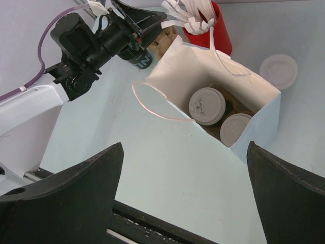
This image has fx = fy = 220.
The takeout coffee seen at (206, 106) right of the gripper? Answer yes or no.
yes
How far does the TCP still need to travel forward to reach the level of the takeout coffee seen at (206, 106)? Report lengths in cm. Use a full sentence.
Along the gripper's pointing direction, the takeout coffee seen at (206, 106) lies ahead of the fingertips by 27.8 cm.
